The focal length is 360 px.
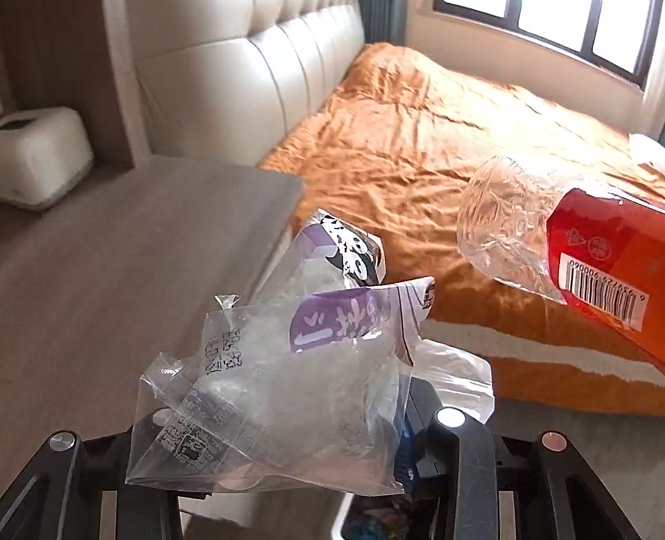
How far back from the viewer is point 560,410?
3.267ft

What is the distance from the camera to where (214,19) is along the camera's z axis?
1.651ft

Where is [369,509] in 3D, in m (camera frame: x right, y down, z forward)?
(0.102, 0.586, 0.738)

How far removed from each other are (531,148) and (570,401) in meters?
0.90

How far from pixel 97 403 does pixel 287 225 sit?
21.7 centimetres

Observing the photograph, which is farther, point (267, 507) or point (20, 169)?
point (267, 507)

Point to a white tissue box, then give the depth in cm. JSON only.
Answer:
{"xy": [32, 157], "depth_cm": 26.3}

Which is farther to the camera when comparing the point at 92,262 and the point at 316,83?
the point at 316,83

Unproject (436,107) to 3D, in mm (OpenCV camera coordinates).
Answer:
(421, -638, 1276)

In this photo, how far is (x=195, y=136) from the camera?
57.7 cm

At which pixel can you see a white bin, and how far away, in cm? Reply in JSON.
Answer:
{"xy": [382, 528], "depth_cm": 69.4}

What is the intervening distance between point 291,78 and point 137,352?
0.82 metres

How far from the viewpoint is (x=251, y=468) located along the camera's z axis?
60 mm

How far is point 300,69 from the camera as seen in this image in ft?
2.85

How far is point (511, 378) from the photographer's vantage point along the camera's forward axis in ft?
2.68

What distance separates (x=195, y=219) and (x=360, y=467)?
291 mm

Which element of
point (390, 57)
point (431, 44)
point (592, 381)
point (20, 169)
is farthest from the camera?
point (431, 44)

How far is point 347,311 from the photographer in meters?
0.07

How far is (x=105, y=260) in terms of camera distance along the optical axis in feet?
0.88
